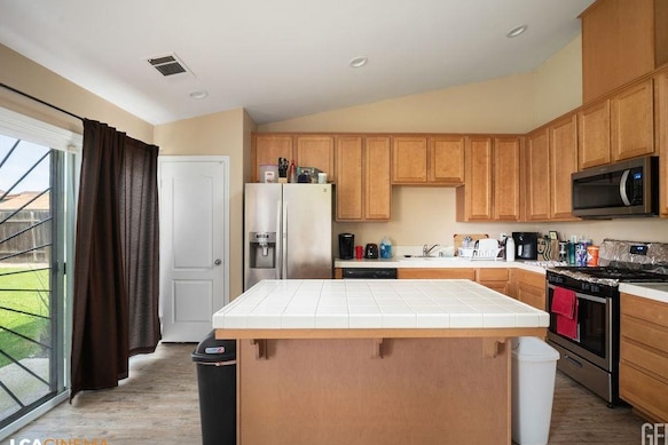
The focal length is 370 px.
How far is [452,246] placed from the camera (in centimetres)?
452

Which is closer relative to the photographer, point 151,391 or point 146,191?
point 151,391

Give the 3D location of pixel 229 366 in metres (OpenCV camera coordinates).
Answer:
(-0.55, 0.77, 1.98)

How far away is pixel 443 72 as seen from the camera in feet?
13.1

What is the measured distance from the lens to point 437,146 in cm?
423

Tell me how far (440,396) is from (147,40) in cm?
272

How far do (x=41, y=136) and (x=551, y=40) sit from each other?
4.43 meters

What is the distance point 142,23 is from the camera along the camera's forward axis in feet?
7.25

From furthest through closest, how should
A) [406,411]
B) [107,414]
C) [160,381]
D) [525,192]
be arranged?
[525,192]
[160,381]
[107,414]
[406,411]

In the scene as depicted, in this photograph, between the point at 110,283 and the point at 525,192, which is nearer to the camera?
the point at 110,283

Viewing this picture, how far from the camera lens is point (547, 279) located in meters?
3.22

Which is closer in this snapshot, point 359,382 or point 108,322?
point 359,382

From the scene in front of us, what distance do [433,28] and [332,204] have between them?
6.49ft

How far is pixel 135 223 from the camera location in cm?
330

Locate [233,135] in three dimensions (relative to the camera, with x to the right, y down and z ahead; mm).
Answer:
(-1053, -910, 3930)

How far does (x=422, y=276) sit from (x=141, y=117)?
10.6ft

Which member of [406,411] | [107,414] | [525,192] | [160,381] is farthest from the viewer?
[525,192]

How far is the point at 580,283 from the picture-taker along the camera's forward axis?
2.76 m

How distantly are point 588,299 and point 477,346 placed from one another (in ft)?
4.56

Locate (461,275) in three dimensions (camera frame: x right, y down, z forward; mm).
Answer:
(1363, 565, 3949)

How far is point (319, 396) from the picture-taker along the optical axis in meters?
1.88

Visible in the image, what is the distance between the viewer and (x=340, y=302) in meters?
1.83

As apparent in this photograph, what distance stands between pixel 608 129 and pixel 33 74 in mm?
4025
